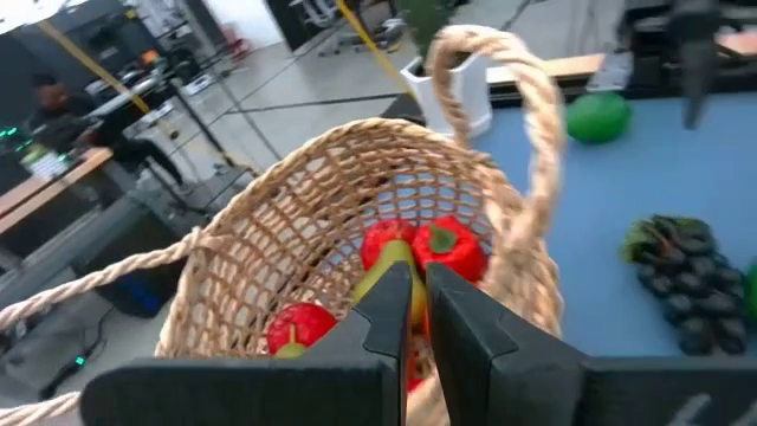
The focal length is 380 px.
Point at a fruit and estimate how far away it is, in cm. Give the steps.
Pixel: (303, 315)
Endpoints: (267, 331), (335, 319)
Size in the image = sqrt((335 - 267)^2 + (331 - 319)^2) = 69 px
Actual size: about 7.3 cm
Distance from the camera = focal length * actual size / size in the image = 380 * 7.3 / 69 = 40.2 cm
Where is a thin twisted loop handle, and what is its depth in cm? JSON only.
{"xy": [513, 247], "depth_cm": 14.1}
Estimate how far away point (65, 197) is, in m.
2.185
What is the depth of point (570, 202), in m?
0.488
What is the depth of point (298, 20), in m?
5.452
